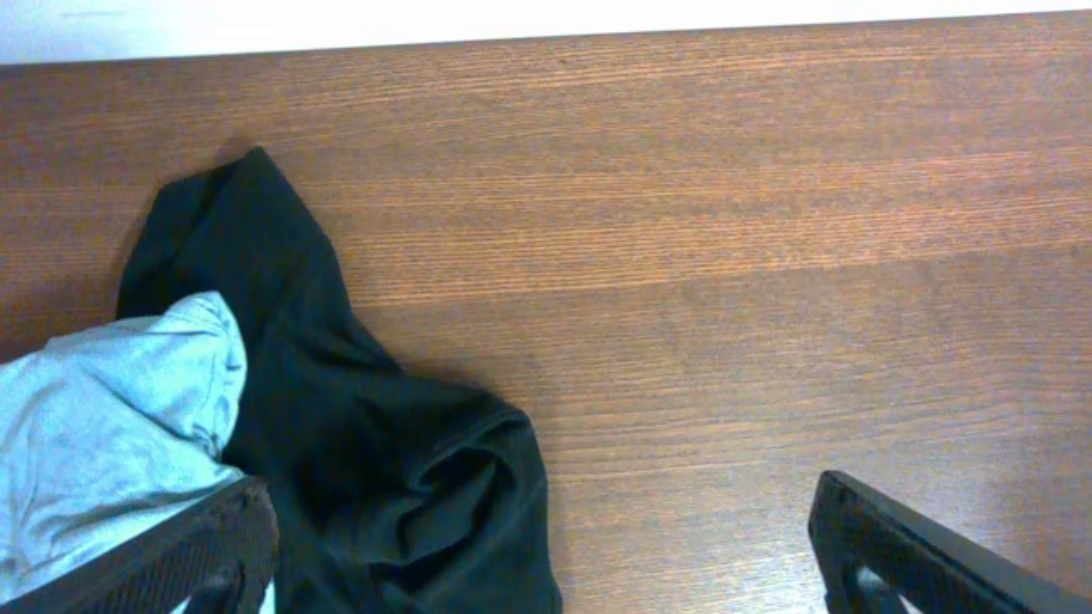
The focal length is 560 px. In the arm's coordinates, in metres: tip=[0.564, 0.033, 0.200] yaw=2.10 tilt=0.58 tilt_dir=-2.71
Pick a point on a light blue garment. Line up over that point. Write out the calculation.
Light blue garment: at (120, 399)
Spot straight below the gripper: (521, 420)
Offset right in the picture ≈ -0.179 m
Offset up in the picture ≈ 0.009 m
Picture right, in the arm's axes = (cos(yaw), sin(yaw)) = (cos(2.10), sin(2.10)) = (-0.505, 0.863)
Picture up, in the arm's axes = (-sin(yaw), cos(yaw)) = (-0.863, -0.505)
Move = offset right * picture right + offset up * picture up = -0.179 * (-0.505, 0.863) + 0.009 * (-0.863, -0.505) = (0.083, -0.159) m
Target = tip + move = (0.564, 0.033) + (0.083, -0.159) = (0.647, -0.126) m
Length of the move = sqrt(0.083^2 + (-0.159)^2) = 0.179 m
Lined up already (within 0.02 m)? 0.179 >= 0.02, so no
